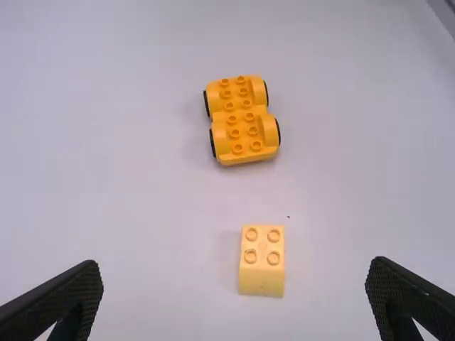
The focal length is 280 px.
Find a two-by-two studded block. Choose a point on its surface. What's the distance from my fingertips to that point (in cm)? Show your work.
Where the fingertips would meet: at (234, 273), depth ≈ 9.5 cm
Two-by-two studded block: at (261, 273), depth ≈ 19.4 cm
Ahead = object depth − fingertip depth = 19.4 − 9.5 = 9.9 cm
Right of the fingertips ≈ 1.9 cm
Down from the fingertips ≈ 3.6 cm
Total distance = √(ahead² + right² + down²) = √(9.9² + 1.9² + 3.6²) = 10.7 cm
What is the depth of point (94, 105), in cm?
30.2
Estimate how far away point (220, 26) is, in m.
0.353
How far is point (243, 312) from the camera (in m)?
0.201
